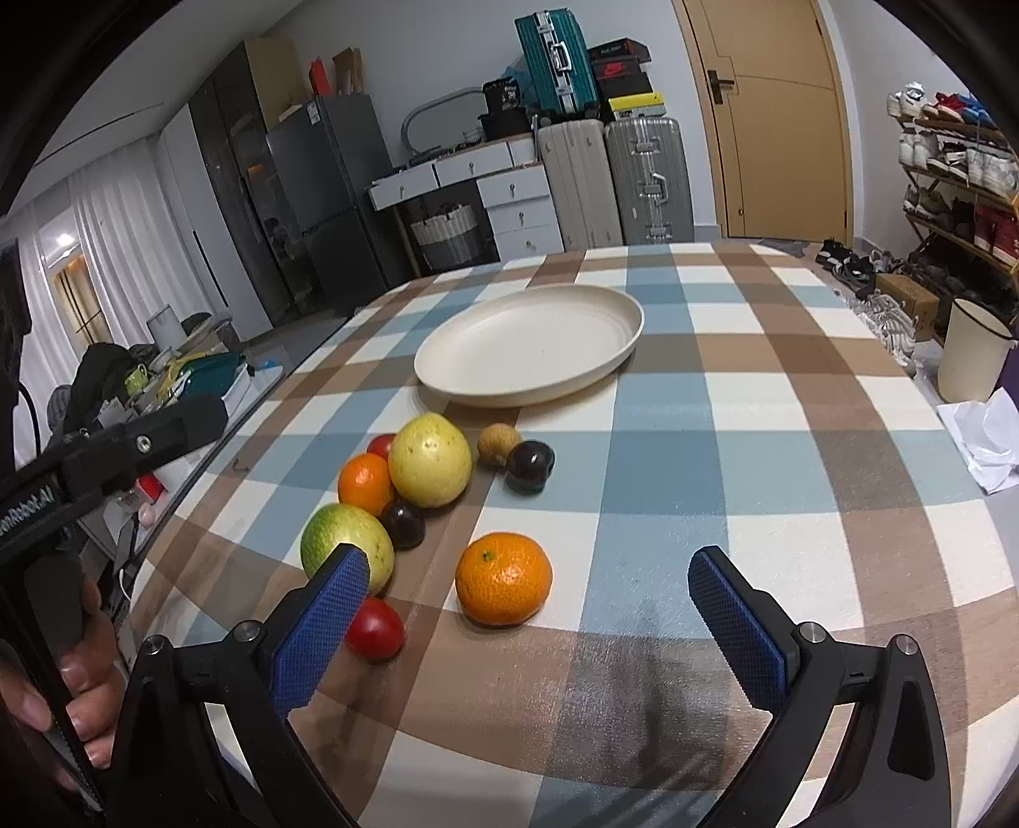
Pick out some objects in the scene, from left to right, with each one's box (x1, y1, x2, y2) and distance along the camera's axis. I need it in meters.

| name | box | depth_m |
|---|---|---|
| gray refrigerator | [267, 94, 411, 316] | 1.530 |
| green round fruit | [301, 503, 395, 595] | 0.165 |
| red cherry tomato | [345, 596, 405, 661] | 0.145 |
| red cherry tomato | [367, 433, 395, 460] | 0.239 |
| dark purple fruit | [380, 498, 425, 550] | 0.199 |
| yellow round fruit | [388, 413, 473, 508] | 0.199 |
| white oval plate | [414, 284, 644, 408] | 0.341 |
| small brown fruit | [478, 424, 522, 468] | 0.227 |
| dark purple fruit | [506, 440, 555, 493] | 0.210 |
| silver suitcase | [538, 119, 624, 250] | 1.436 |
| silver suitcase | [606, 117, 694, 245] | 1.339 |

